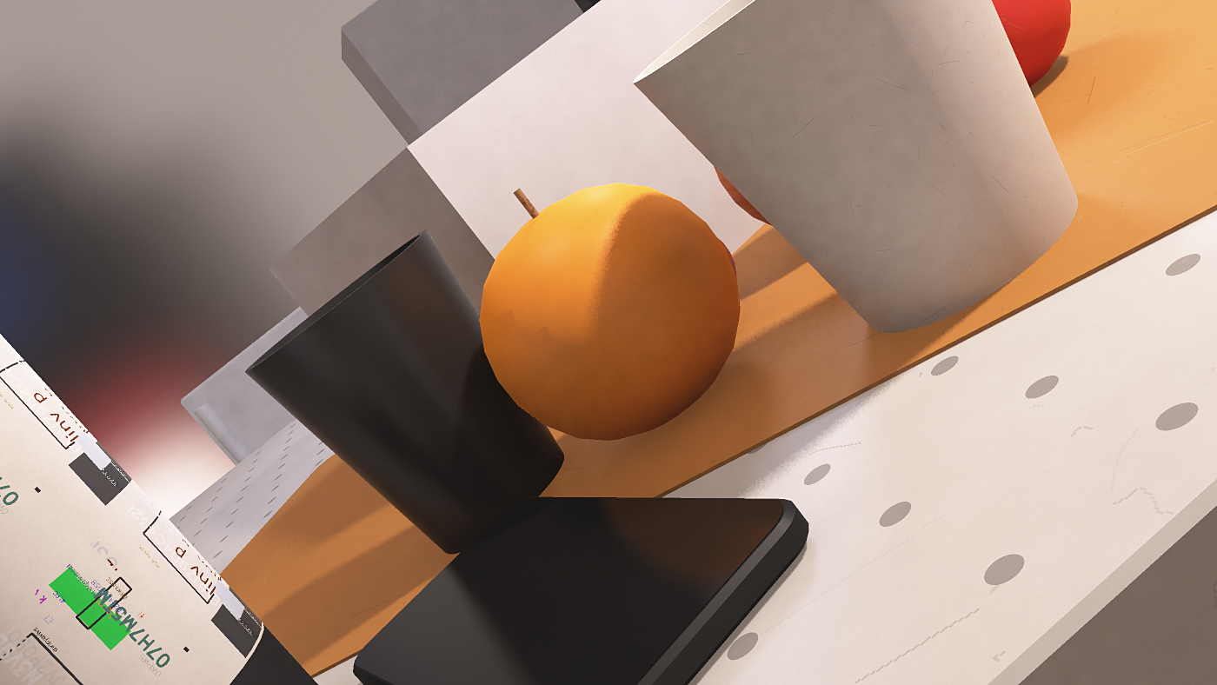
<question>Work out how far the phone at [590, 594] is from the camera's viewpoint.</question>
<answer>about 0.277 meters</answer>
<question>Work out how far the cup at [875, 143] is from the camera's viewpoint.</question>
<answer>about 0.278 meters</answer>
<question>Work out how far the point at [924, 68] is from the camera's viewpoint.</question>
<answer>about 0.273 meters</answer>
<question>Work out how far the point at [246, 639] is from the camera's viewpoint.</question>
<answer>about 0.305 meters</answer>
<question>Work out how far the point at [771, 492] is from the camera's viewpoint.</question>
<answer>about 0.283 meters</answer>
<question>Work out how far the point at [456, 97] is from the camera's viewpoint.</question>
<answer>about 3.302 meters</answer>
